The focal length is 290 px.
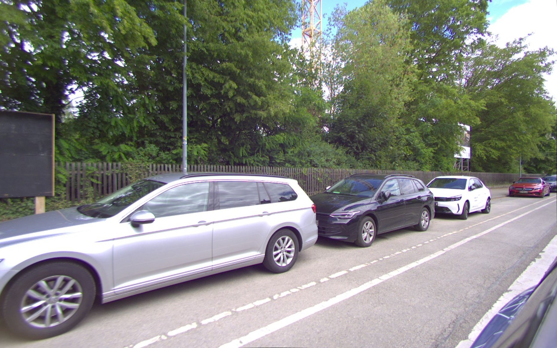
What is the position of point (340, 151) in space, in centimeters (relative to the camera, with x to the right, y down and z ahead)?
(307, -89, 1352)

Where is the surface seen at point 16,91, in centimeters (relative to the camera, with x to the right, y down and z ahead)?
(-577, -171, 643)

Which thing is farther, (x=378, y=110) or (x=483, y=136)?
(x=483, y=136)

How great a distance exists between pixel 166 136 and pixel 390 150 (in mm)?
12311

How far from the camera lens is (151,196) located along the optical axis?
3279 mm

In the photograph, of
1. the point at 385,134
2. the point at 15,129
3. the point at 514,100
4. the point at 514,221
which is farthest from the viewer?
the point at 514,100

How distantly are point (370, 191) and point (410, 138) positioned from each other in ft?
43.6

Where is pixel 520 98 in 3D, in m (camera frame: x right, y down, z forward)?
(25.05, -7.08, 29.40)

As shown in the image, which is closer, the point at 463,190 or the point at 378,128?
the point at 463,190

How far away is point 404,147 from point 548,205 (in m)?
7.20

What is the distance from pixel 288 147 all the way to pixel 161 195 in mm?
8729

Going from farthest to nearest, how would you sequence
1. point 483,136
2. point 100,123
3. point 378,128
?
point 483,136 > point 378,128 > point 100,123

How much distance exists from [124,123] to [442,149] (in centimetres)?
2018

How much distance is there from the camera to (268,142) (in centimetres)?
1040

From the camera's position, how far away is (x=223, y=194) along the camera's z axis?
379 cm

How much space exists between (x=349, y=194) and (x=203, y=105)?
15.9ft

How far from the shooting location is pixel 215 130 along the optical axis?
30.9ft

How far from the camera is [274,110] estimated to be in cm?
850

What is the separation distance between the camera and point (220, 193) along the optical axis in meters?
3.84

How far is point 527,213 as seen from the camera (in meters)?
10.8

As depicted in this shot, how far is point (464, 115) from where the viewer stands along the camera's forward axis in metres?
19.0

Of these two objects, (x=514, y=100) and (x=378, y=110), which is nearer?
(x=378, y=110)

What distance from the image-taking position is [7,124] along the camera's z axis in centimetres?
590
